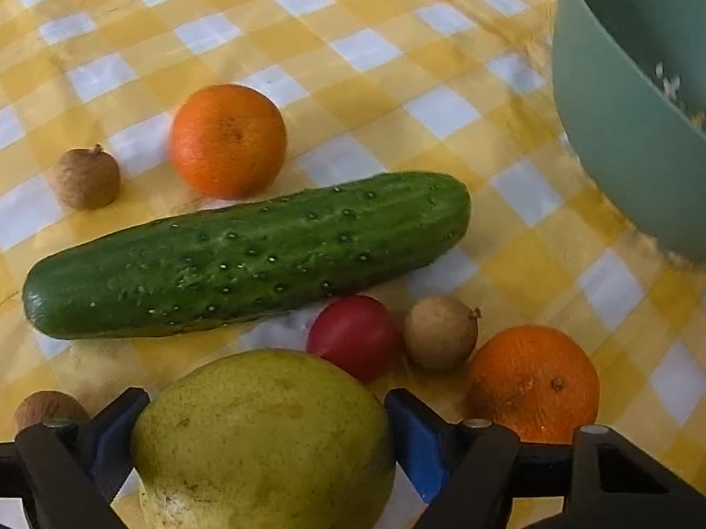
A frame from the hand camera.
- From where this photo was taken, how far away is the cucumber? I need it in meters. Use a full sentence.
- In camera coordinates, the cucumber has a depth of 0.16 meters.
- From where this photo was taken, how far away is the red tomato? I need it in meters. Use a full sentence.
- In camera coordinates, the red tomato has a depth of 0.16 meters.
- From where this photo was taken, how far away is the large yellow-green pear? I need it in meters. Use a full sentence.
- In camera coordinates, the large yellow-green pear has a depth of 0.11 meters.
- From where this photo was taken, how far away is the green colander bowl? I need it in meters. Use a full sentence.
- In camera coordinates, the green colander bowl has a depth of 0.15 meters.
